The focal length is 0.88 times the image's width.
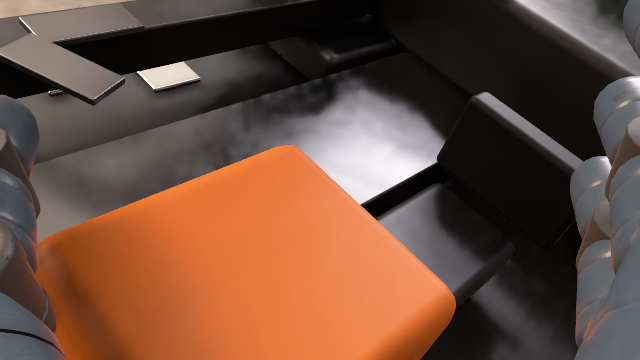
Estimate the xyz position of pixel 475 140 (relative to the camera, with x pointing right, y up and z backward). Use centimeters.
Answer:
(8.7, 2.2, -31.4)

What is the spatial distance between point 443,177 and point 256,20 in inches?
6.45

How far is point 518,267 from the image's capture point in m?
0.354

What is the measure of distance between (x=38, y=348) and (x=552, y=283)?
1.094 feet

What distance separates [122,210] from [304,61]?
0.946 ft

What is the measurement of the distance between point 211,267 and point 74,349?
0.037 metres

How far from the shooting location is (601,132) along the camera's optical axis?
0.126 meters

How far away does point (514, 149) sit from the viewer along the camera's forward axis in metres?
0.299

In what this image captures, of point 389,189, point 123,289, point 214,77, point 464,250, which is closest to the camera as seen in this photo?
point 123,289

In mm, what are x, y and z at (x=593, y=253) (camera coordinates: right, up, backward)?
(58, -16, -120)

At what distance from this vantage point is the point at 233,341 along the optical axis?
133 mm

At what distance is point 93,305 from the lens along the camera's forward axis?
13.0 cm

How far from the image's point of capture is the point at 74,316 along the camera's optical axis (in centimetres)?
13.0

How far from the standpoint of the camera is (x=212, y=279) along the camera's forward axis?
144 millimetres

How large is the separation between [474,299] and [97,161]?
217 millimetres

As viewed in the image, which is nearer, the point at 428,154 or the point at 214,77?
the point at 428,154

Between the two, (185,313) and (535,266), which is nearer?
(185,313)

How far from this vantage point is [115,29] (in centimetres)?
29.2

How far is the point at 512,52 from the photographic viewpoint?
386 millimetres

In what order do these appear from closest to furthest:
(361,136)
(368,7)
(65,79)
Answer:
(65,79) < (361,136) < (368,7)

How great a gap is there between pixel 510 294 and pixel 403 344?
8.23 inches

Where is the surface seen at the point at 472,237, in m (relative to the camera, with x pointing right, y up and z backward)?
(0.081, -0.031, -0.300)

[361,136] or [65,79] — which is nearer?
[65,79]
